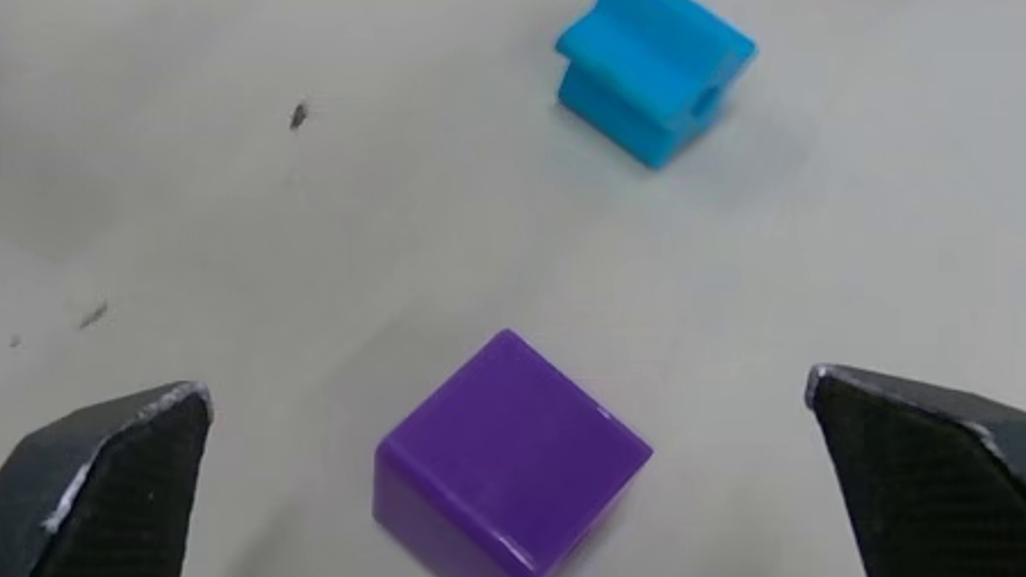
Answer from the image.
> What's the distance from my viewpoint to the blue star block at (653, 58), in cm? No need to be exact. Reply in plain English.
In camera coordinates, the blue star block at (653, 58) has a depth of 17 cm.
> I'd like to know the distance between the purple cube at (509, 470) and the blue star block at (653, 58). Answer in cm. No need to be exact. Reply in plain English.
From the purple cube at (509, 470) to the blue star block at (653, 58) it is 10 cm.
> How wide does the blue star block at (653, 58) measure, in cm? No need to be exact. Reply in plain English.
The width of the blue star block at (653, 58) is 3 cm.
